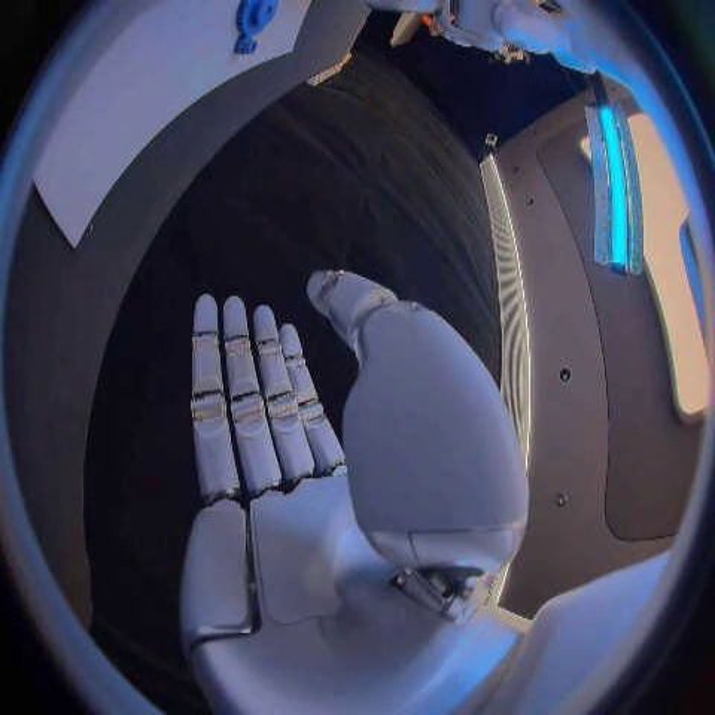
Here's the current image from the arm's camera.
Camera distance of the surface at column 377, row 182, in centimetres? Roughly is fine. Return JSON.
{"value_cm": 87}
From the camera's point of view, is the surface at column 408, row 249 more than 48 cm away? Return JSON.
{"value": true}
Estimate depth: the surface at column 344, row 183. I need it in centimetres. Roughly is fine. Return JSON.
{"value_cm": 77}
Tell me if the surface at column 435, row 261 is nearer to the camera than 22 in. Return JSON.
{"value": false}
